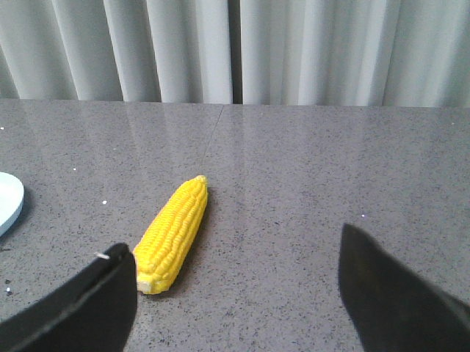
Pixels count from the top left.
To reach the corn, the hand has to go left.
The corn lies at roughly 344 millimetres from the camera.
